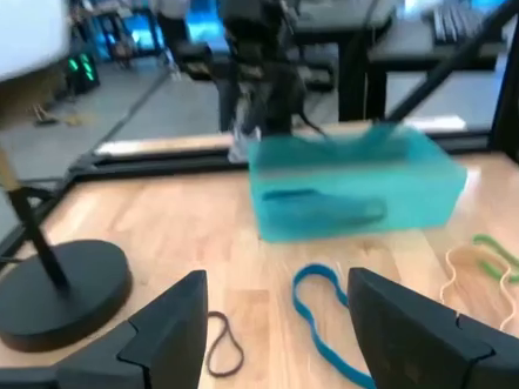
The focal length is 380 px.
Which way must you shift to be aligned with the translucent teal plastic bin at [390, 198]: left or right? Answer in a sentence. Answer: To line up with the translucent teal plastic bin at [390, 198], the gripper must shift right.
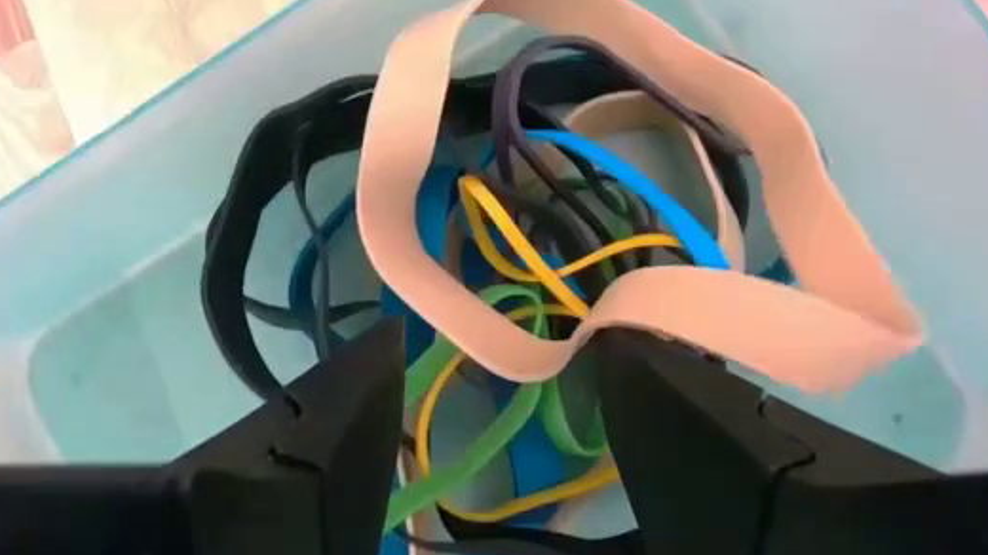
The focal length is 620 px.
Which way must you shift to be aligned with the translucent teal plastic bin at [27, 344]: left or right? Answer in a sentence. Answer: To line up with the translucent teal plastic bin at [27, 344], the gripper must shift left.
